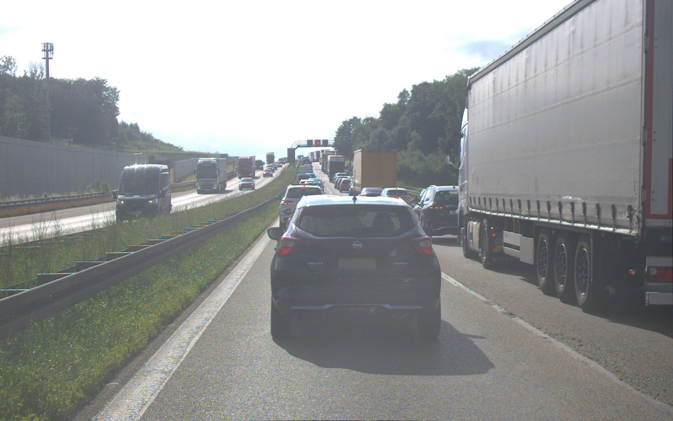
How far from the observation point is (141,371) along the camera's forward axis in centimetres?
1013

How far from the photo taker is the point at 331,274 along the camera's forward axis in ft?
38.5

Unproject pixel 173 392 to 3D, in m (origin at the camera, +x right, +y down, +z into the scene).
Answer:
(-1.24, 1.42, 9.22)

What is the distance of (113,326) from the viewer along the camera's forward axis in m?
11.1

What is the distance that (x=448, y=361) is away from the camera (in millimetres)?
10748

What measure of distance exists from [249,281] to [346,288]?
28.4 feet

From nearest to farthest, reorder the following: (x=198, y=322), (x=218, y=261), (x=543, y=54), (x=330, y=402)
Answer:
1. (x=330, y=402)
2. (x=198, y=322)
3. (x=543, y=54)
4. (x=218, y=261)

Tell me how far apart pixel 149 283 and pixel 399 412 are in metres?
7.47

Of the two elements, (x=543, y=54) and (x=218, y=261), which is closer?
(x=543, y=54)

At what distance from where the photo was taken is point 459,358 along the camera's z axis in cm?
1101

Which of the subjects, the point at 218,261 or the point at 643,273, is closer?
the point at 643,273

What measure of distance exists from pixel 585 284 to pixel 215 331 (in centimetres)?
529

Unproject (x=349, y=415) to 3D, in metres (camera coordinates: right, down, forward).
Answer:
(0.11, 1.41, 8.16)

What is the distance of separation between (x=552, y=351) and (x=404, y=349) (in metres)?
1.42

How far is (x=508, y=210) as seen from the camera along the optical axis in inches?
852

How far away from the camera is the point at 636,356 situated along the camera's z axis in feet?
37.0

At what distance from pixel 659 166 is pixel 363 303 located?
130 inches

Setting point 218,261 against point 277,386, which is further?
point 218,261

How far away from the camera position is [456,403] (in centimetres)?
865

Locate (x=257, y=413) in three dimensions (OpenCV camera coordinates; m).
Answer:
(-0.53, 1.42, 8.27)

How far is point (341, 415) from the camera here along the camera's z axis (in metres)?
8.14

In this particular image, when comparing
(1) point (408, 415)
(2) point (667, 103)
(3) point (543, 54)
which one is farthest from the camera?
(3) point (543, 54)

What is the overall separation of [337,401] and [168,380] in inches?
64.7
